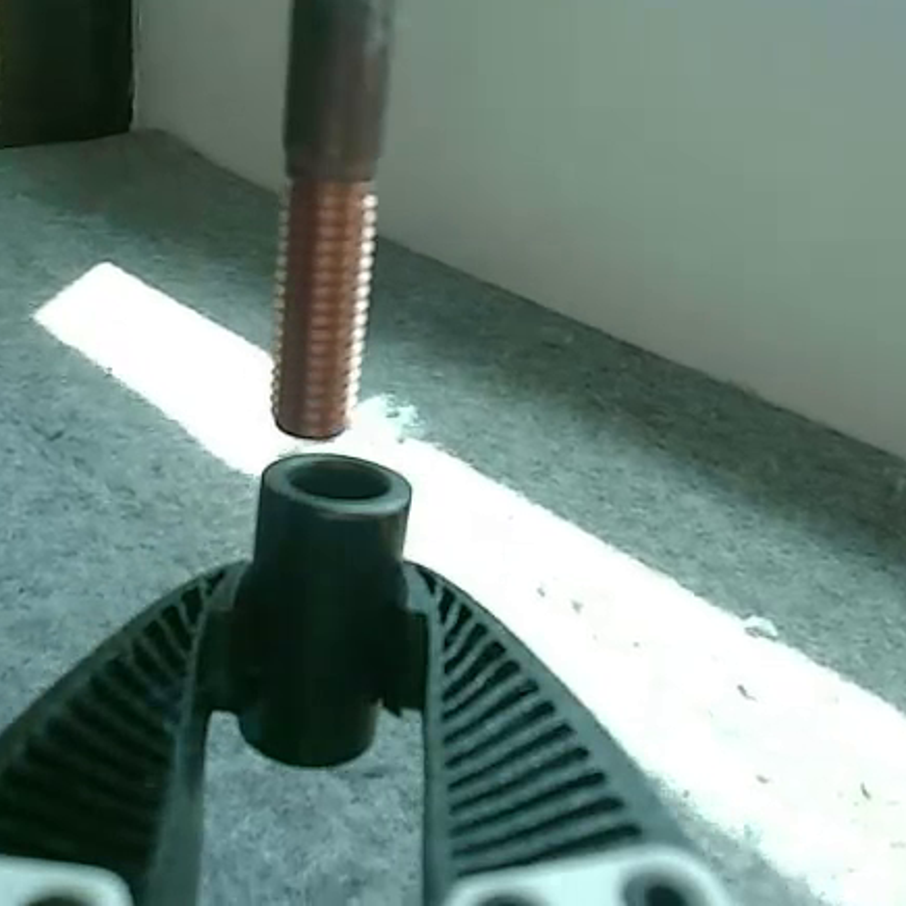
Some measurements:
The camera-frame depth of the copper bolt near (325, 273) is 9.9cm.
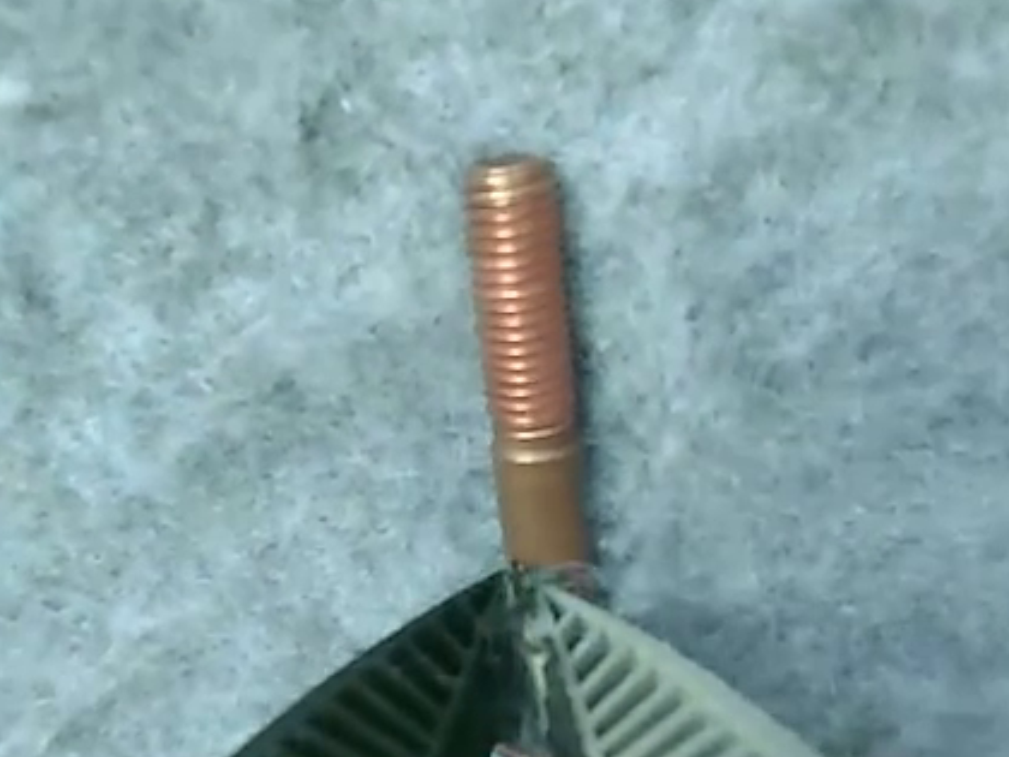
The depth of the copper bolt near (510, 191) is 10.0cm.
